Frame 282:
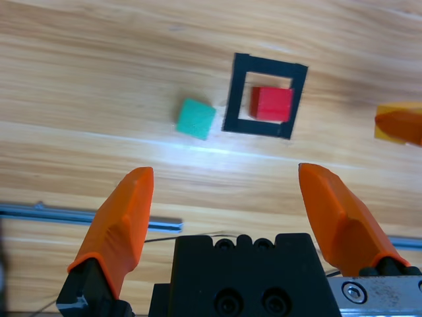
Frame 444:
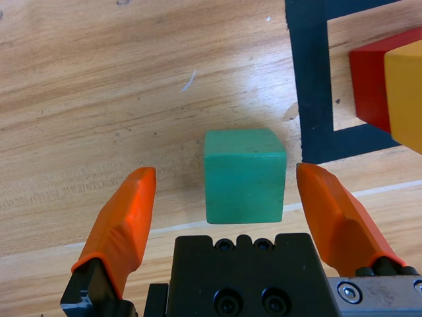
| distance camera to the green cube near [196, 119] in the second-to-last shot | 12 inches |
